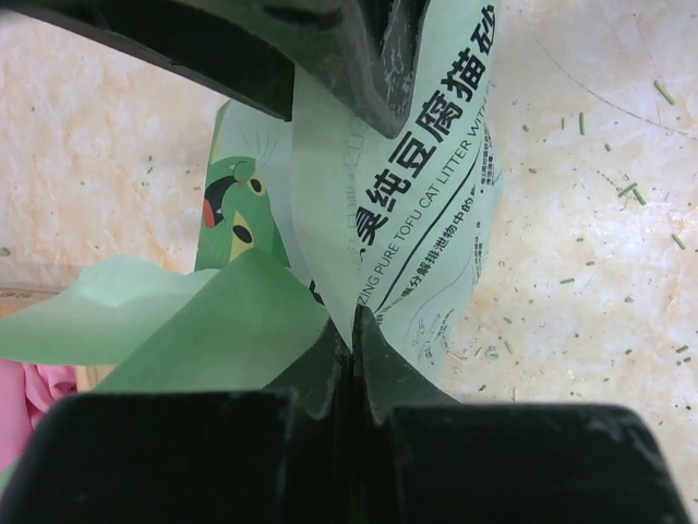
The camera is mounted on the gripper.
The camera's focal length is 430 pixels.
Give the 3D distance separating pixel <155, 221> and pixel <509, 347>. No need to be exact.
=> roughly 311 millimeters
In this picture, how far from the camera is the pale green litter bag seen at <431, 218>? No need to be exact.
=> roughly 136 millimeters
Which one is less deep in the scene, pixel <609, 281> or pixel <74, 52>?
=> pixel <609, 281>
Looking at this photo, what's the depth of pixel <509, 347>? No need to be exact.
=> roughly 289 millimeters
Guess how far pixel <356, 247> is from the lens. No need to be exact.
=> roughly 124 millimeters
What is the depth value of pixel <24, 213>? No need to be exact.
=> roughly 437 millimeters
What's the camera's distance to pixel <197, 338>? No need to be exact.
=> roughly 132 millimeters
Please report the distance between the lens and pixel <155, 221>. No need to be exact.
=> roughly 378 millimeters
